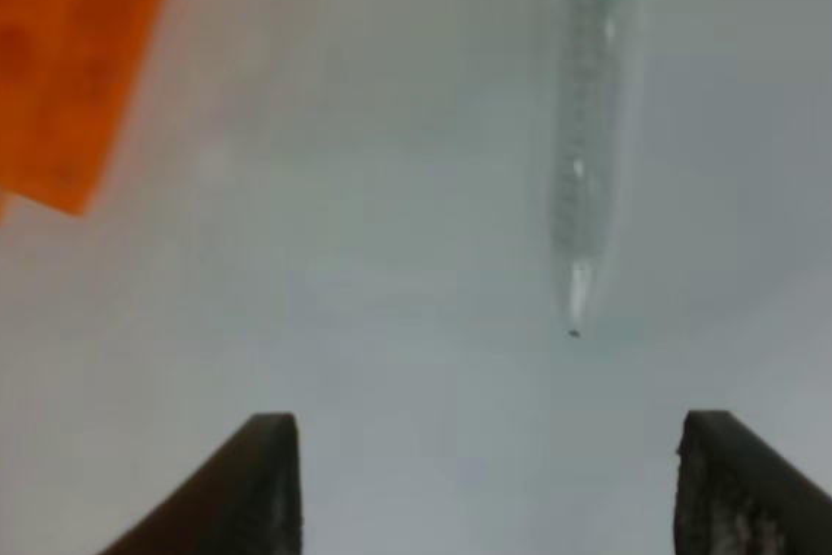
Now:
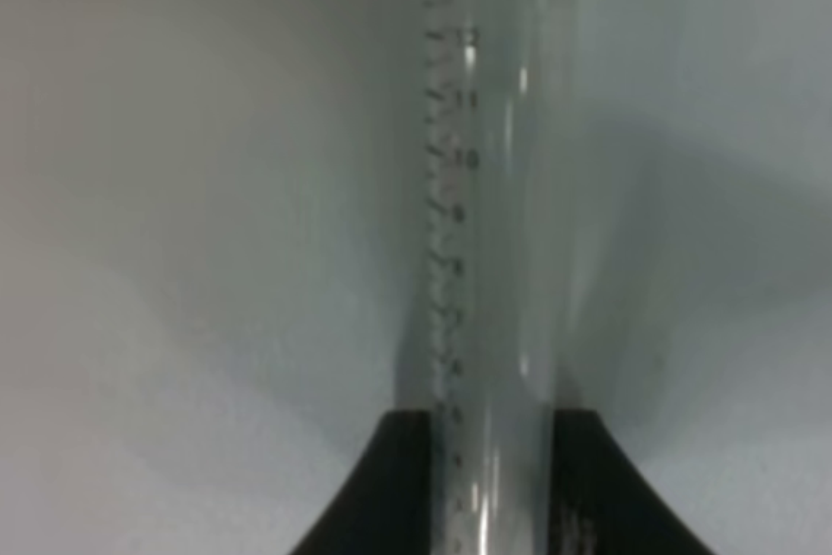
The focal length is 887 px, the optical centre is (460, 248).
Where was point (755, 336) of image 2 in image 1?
[668, 172]
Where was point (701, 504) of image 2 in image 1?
[643, 248]
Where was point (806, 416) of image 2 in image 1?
[688, 209]
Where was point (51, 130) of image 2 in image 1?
[391, 68]
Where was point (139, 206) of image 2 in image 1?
[420, 102]
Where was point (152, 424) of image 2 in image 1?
[408, 200]
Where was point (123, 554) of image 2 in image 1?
[382, 263]
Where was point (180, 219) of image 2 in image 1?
[437, 108]
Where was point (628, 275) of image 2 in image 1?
[619, 143]
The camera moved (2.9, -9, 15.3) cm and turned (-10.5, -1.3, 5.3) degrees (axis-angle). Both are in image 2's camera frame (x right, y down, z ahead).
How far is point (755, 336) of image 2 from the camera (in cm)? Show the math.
Same point in image 1: (668, 172)
Lens distortion: small
Corrected for the turn = (668, 172) rotated by (10.5, 1.3, -5.3) degrees = (681, -18)
Shift in y = -18 - 336 = -354 px
Pixels from centre = -18 - 248 = -266 px
Depth = (focal length * move down - pixels from centre * move ahead) / shift = (887 * (-9) - (-266) * 15.3) / (-354) = (-7983 - (-4069.8)) / (-354) = -3913.2 / (-354) = 11.1 cm
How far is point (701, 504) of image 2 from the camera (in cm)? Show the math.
Same point in image 1: (643, 248)
Lens distortion: small
Corrected for the turn = (643, 248) rotated by (10.5, 1.3, -5.3) degrees = (659, 65)
Shift in y = 65 - 504 = -439 px
Pixels from centre = 65 - 248 = -183 px
Depth = (focal length * move down - pixels from centre * move ahead) / shift = (887 * (-9) - (-183) * 15.3) / (-439) = (-7983 - (-2799.9)) / (-439) = -5183.1 / (-439) = 11.8 cm
